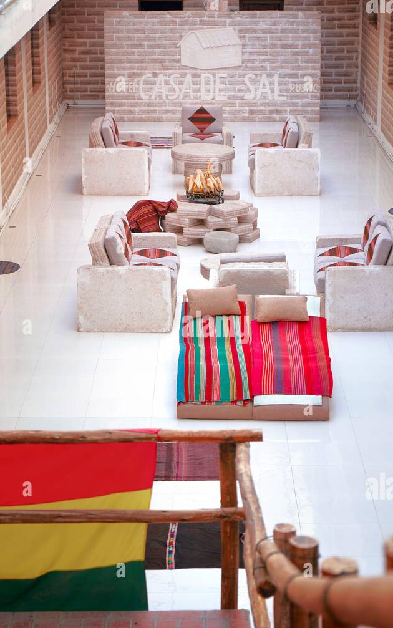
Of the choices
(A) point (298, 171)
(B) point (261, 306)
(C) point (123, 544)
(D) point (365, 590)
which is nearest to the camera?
(D) point (365, 590)

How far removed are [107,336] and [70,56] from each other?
47.2 ft

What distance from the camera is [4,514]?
436 cm

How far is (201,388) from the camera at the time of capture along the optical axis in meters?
8.77

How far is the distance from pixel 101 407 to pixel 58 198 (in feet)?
24.8

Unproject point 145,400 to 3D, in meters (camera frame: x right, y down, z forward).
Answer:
(-0.44, 0.74, 9.09)

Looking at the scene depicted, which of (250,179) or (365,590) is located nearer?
(365,590)

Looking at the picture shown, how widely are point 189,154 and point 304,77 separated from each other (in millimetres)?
6323

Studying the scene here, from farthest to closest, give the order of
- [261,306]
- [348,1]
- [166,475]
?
1. [348,1]
2. [261,306]
3. [166,475]

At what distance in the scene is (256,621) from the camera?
3.76 metres

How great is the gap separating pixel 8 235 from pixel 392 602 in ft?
42.1

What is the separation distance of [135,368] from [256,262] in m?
2.20

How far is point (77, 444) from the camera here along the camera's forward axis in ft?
15.4

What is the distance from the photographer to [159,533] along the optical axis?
7.05 metres

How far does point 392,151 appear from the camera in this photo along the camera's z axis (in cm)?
1857

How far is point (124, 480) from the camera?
473 centimetres

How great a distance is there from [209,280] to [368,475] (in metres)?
4.52

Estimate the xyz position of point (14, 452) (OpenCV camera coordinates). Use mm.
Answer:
(-806, 612, 4689)

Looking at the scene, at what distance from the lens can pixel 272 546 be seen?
3.20 m

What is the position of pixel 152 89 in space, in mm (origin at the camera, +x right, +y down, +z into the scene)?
(-890, -4551, 21782)

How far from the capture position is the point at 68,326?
1079 cm

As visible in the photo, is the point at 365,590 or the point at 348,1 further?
the point at 348,1
